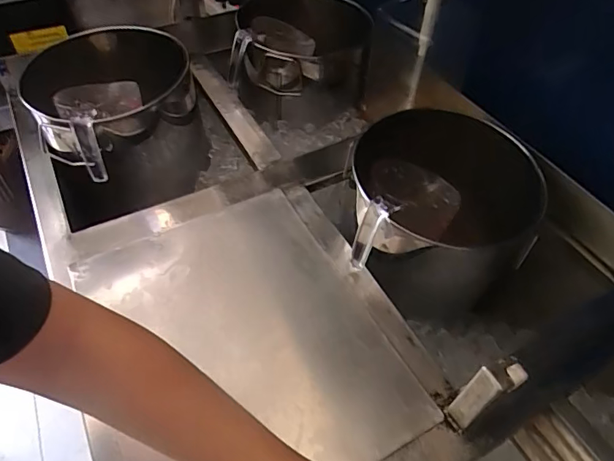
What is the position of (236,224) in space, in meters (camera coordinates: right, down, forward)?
(-0.086, -0.008, 0.551)

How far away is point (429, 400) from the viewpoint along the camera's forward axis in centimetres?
42.5

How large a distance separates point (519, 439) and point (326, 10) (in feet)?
2.35

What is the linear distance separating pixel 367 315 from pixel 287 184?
0.673 feet

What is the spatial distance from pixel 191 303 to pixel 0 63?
485 mm

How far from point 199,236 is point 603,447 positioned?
46.0 centimetres

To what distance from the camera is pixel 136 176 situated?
0.68m

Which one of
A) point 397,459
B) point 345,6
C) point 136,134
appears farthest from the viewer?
point 345,6

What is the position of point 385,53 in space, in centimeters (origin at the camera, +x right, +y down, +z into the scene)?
(11.7, -26.3, 67.4)

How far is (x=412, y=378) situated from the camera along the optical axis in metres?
0.44

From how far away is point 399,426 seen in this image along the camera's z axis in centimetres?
41.0

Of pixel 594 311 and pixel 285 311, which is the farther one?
pixel 285 311

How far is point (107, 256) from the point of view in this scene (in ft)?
1.72

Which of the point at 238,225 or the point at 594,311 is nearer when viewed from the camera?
the point at 594,311

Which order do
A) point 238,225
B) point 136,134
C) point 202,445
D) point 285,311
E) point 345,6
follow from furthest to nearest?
1. point 345,6
2. point 136,134
3. point 238,225
4. point 285,311
5. point 202,445

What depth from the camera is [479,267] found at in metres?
0.51

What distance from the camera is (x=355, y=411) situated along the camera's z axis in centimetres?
41.6

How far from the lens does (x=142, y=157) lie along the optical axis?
0.70m

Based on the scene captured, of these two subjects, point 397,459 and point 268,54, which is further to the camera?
point 268,54

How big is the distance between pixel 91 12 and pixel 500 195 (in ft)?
3.27

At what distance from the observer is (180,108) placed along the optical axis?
2.278ft

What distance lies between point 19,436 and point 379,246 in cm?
107.5

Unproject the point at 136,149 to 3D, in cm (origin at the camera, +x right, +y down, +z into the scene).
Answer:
(-25.1, -11.9, 67.0)
